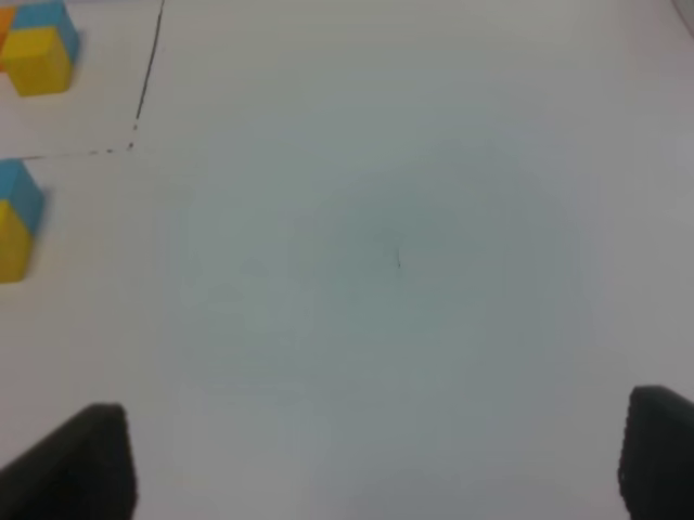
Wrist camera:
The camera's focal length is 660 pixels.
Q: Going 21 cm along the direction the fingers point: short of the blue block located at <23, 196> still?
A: Yes.
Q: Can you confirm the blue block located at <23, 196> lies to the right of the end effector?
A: No.
